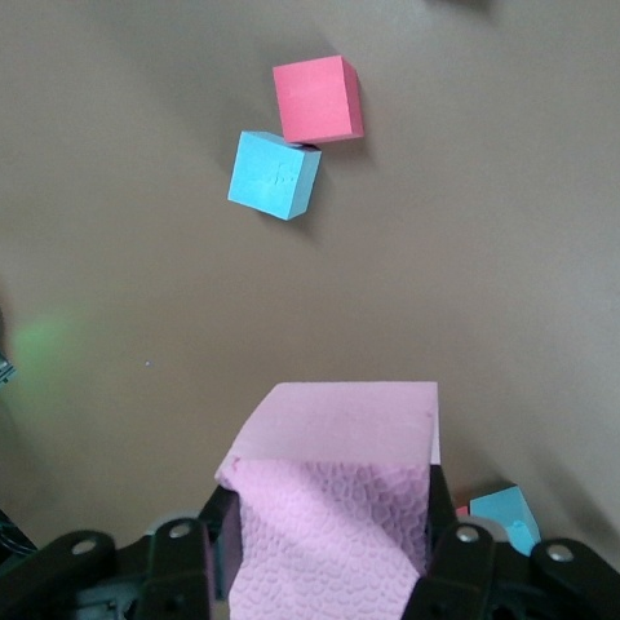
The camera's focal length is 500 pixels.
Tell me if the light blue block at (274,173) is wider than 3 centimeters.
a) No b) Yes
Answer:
b)
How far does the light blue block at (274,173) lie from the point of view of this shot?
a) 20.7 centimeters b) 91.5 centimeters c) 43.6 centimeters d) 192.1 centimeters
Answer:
c)
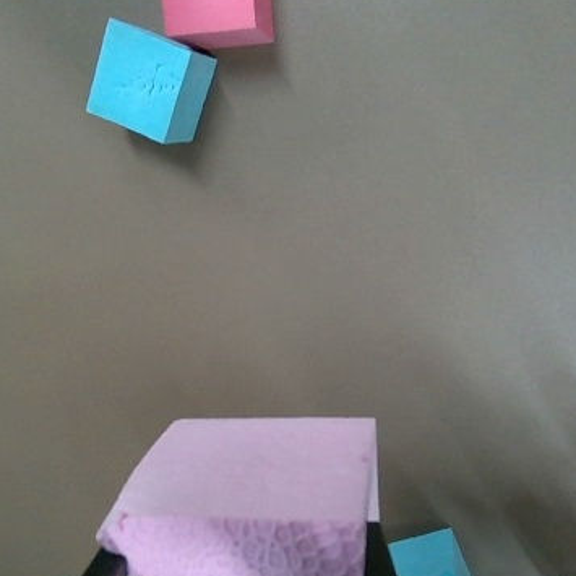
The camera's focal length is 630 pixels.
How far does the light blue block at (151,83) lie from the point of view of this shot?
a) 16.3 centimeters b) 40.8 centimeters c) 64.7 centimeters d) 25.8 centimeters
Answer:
b)
